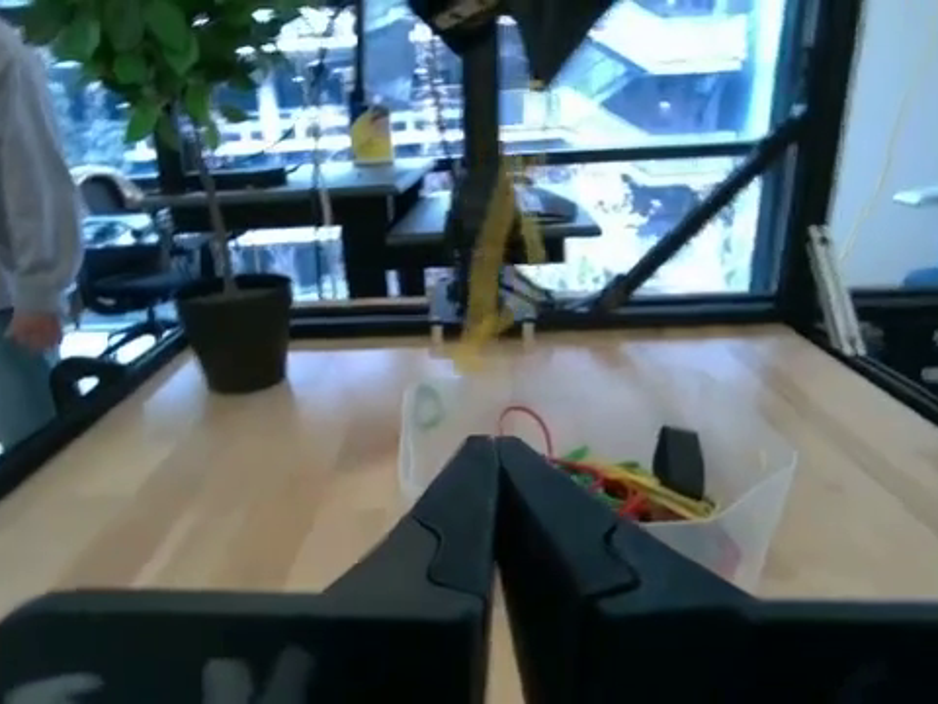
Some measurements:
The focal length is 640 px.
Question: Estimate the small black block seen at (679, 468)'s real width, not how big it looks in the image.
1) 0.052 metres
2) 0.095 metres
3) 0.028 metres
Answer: 3

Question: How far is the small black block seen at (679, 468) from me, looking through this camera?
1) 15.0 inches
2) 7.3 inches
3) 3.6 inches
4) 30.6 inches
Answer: 1

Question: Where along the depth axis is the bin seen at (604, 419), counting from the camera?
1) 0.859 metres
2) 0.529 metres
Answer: 2

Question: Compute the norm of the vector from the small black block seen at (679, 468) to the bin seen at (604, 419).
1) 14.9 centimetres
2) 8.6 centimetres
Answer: 1

